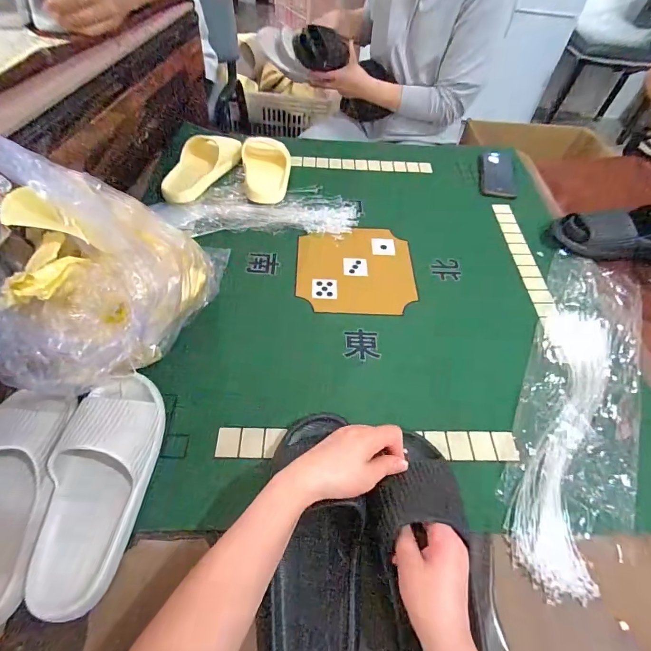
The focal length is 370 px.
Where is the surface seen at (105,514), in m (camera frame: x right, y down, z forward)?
(-0.241, 0.207, 0.407)

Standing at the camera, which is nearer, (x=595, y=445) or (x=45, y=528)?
(x=45, y=528)

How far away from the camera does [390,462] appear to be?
39.8 cm

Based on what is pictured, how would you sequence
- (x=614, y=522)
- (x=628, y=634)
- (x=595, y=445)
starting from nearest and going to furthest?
1. (x=628, y=634)
2. (x=614, y=522)
3. (x=595, y=445)

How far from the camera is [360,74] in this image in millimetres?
1057

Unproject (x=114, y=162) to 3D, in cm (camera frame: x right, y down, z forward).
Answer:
(-36.4, -28.0, 63.9)

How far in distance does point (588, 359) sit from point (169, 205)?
0.785 metres

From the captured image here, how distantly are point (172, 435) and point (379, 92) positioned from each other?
105.5cm

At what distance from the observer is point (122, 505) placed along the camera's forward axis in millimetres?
413

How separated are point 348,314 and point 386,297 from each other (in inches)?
3.20

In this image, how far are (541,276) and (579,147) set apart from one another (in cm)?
75.6

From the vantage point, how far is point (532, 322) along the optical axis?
2.062 ft

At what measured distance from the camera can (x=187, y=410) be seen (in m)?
0.510

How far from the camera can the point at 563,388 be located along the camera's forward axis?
547 millimetres

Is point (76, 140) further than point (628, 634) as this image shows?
Yes

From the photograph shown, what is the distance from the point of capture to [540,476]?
1.527 feet

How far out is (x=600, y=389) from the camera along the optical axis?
21.48 inches

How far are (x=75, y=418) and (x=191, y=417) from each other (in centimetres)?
13.5

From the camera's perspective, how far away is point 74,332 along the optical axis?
1.312 feet

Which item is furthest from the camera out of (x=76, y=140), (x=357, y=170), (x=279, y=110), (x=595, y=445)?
(x=279, y=110)

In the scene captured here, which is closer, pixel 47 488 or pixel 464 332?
pixel 47 488

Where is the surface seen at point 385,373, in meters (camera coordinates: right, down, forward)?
(0.091, 0.073, 0.565)

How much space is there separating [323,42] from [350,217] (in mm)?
588
